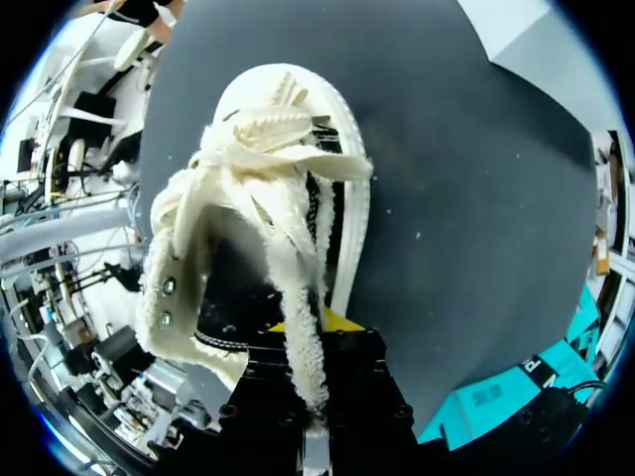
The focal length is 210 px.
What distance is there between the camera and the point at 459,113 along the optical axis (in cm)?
12.1

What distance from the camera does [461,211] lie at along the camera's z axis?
136 millimetres

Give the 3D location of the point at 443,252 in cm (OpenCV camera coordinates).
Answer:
(9.7, 1.4, 14.4)

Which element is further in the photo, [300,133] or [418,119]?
[418,119]

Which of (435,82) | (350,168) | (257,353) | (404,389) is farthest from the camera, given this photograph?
(404,389)

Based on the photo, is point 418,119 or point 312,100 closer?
point 312,100

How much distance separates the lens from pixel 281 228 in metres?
0.08

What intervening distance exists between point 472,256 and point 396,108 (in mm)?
133

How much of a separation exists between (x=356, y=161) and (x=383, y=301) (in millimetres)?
115

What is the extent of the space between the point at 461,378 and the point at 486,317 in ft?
0.30

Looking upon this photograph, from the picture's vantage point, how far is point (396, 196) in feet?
0.47

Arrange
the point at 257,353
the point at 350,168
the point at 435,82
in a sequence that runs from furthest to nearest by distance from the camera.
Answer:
the point at 435,82
the point at 350,168
the point at 257,353

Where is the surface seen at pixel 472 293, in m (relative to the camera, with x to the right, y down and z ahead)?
(0.138, 0.052, 0.146)

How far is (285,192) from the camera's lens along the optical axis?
79 millimetres

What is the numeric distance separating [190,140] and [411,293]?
9.21 inches

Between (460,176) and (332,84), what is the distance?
12.1 centimetres

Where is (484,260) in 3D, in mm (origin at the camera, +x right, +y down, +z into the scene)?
(143, 22, 139)

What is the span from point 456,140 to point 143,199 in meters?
0.31

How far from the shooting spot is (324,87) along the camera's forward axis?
0.10 m

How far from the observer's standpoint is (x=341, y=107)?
102 millimetres

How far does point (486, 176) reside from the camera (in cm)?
12.7

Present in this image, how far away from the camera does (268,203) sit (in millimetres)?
77

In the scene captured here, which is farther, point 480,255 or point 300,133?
point 480,255
